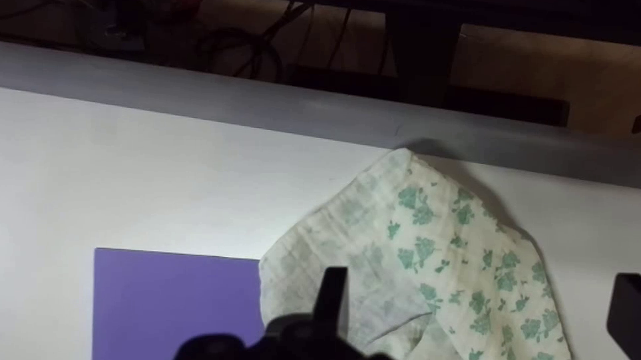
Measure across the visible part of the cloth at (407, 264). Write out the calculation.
Real size ≈ 19.1 cm
Opposite edges: (299, 222), (560, 324)
Size in the image = sqrt((560 - 299)^2 + (324 - 222)^2) = 280 px
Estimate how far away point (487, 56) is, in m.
1.038
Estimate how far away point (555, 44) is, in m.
1.027
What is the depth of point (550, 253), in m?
0.344
